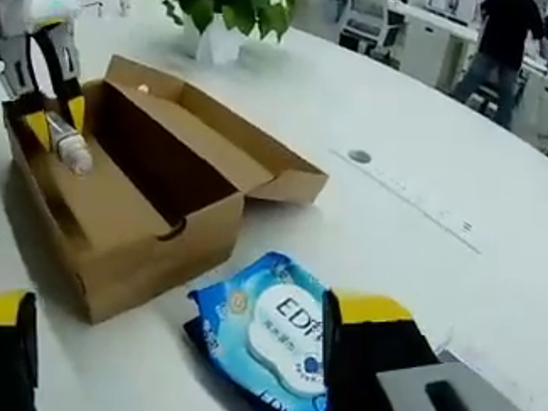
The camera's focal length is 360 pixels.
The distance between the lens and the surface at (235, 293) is 0.283 m.
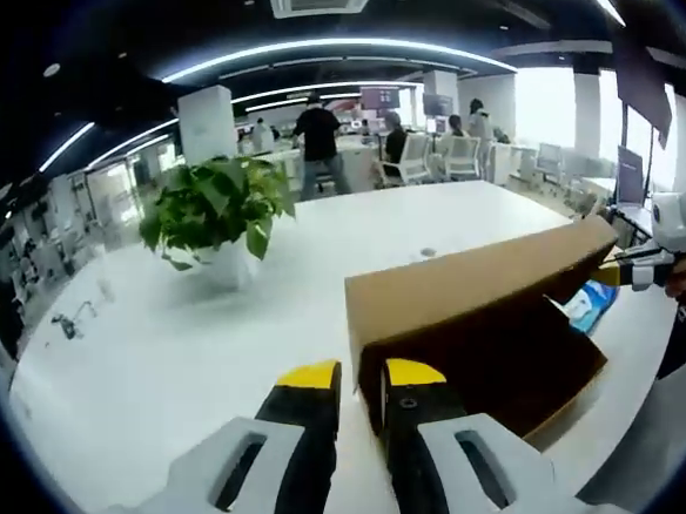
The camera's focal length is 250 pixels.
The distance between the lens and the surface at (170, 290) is 0.562 m.
